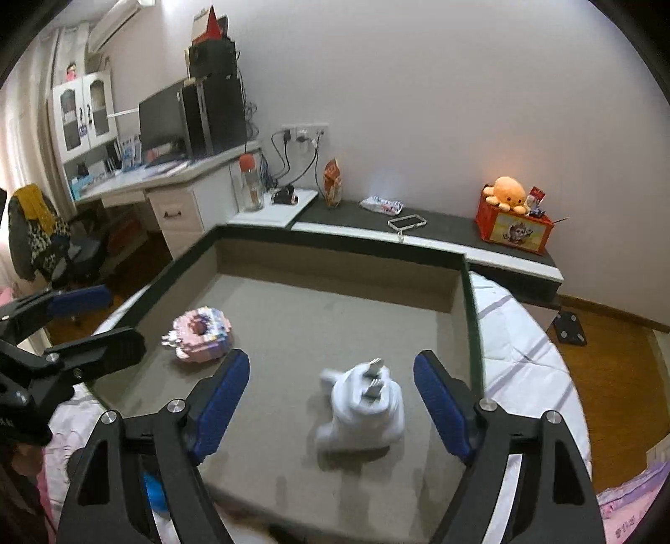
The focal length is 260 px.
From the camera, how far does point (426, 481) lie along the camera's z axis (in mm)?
121

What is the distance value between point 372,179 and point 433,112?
0.432 m

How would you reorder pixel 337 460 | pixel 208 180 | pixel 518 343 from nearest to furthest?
pixel 337 460
pixel 518 343
pixel 208 180

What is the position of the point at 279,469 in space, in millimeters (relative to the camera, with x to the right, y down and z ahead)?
(-33, 119, 135)

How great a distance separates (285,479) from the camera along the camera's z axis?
0.425 ft

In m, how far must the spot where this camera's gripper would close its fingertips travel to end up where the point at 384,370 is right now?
0.031

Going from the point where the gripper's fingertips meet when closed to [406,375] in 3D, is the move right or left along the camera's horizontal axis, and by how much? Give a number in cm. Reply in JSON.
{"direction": "right", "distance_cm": 5.8}

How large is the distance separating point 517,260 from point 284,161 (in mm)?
1143

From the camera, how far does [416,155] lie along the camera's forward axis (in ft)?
3.207

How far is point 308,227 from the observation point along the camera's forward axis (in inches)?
40.04

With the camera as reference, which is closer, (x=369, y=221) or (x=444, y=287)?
(x=444, y=287)

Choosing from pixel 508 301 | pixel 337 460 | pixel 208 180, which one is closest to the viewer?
pixel 337 460

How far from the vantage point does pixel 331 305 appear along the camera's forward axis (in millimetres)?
250

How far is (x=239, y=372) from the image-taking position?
0.325ft

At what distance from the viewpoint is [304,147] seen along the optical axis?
1100 millimetres

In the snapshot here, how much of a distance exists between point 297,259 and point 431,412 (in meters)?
0.209

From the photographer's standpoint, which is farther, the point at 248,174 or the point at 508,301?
the point at 248,174

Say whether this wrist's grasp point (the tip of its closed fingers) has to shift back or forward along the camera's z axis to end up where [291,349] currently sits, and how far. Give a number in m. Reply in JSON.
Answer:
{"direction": "forward", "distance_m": 0.082}

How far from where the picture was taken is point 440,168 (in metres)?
0.980

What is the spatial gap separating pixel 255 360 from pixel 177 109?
1.428m

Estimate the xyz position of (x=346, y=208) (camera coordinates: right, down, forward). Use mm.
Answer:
(74, -355, 1137)

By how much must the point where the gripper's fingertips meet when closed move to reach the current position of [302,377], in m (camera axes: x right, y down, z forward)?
(-0.022, 0.033, 0.061)

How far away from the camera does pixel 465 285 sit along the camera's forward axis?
0.194 m

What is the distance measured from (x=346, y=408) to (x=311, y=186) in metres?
1.242

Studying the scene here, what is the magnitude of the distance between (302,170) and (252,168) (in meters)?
0.300

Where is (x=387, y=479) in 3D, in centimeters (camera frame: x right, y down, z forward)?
(3.6, 12.2, 12.7)

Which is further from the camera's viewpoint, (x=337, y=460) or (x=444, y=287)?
(x=444, y=287)
